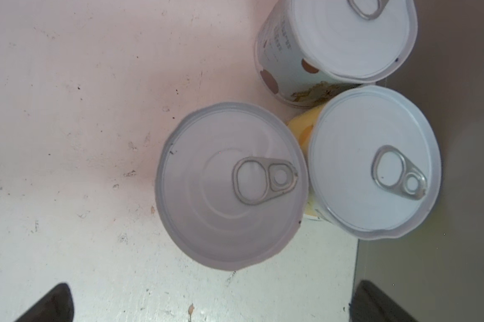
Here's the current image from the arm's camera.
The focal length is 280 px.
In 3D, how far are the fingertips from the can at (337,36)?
137 millimetres.
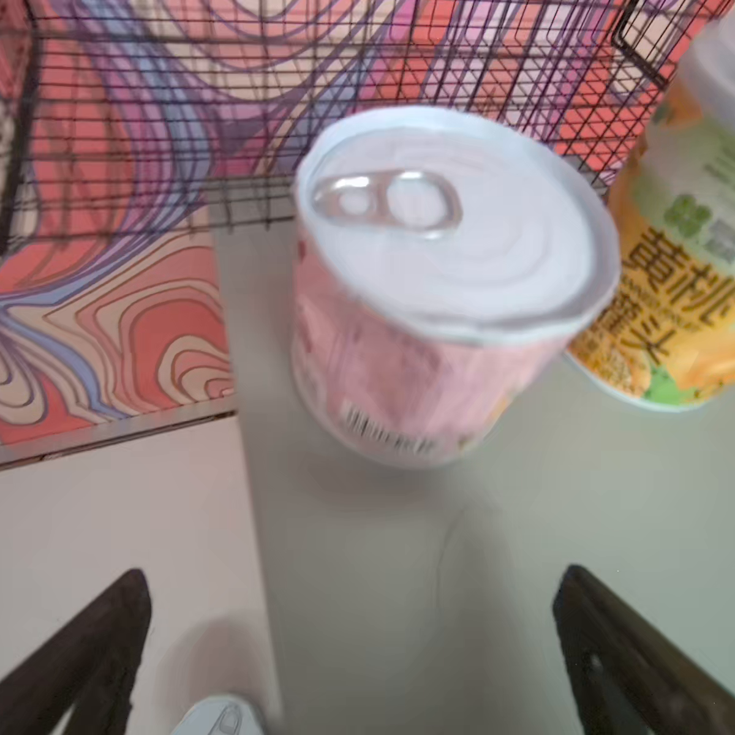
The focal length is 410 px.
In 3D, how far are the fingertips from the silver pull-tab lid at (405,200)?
87 millimetres.
